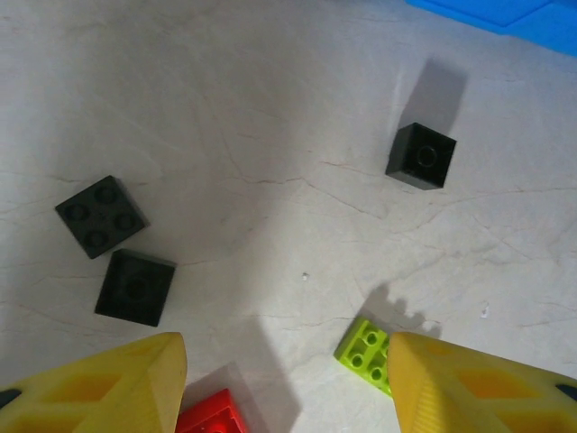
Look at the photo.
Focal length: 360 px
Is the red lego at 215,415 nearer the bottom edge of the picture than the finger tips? yes
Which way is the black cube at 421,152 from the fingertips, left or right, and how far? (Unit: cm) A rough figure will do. 8 to the right
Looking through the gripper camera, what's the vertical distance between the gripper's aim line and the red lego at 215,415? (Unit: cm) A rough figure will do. 11 down
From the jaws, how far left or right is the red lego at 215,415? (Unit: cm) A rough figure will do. 4 to the left
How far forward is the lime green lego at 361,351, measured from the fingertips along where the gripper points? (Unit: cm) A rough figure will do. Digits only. 9
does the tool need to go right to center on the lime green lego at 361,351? yes
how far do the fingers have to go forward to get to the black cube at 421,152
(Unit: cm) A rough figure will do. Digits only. 14
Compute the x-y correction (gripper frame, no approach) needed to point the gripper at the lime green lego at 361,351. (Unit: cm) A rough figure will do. 5 to the right / 10 down
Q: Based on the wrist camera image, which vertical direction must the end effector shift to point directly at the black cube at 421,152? up
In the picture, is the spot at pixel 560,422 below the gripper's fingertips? yes
